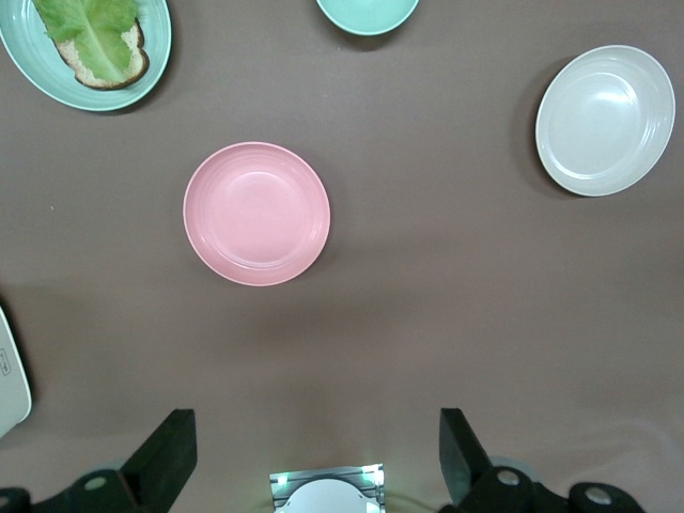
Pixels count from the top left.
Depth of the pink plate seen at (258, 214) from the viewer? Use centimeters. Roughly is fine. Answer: about 58 centimeters
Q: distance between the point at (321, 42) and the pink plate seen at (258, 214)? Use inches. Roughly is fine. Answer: about 10 inches
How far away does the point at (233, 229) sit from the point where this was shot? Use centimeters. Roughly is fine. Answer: about 59 centimeters
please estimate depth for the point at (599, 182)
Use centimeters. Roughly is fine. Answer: about 59 centimeters
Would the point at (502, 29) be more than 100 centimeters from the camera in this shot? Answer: no
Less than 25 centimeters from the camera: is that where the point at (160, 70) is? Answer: no
